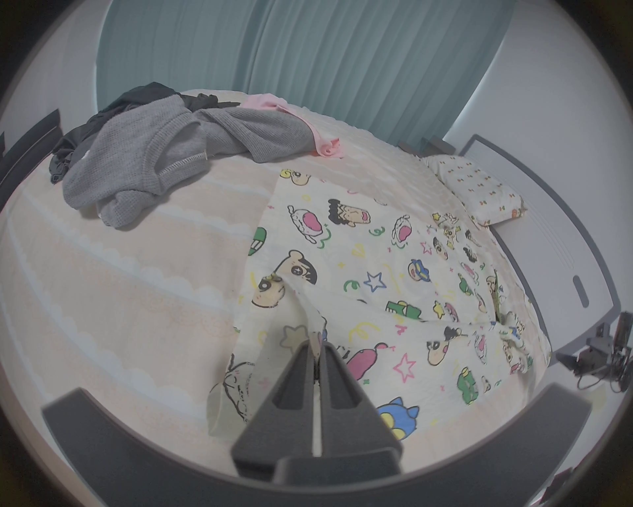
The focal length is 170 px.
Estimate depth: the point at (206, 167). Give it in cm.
20.3 cm
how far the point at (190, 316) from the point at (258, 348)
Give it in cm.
5.8 cm
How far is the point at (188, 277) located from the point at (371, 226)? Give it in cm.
21.6 cm
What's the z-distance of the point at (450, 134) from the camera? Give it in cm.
109.4 cm
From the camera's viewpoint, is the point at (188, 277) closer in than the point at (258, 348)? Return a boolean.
false
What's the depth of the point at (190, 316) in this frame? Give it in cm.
10.5 cm
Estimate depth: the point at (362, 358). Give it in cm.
11.1 cm
